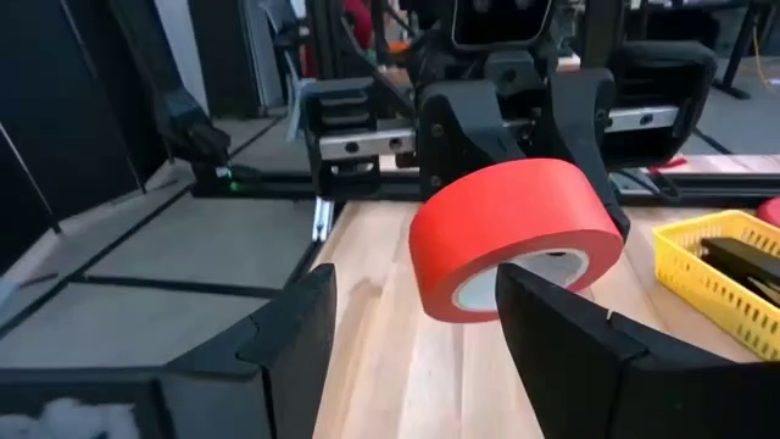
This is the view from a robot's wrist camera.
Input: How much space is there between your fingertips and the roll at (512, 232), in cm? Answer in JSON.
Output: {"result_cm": 2.8}
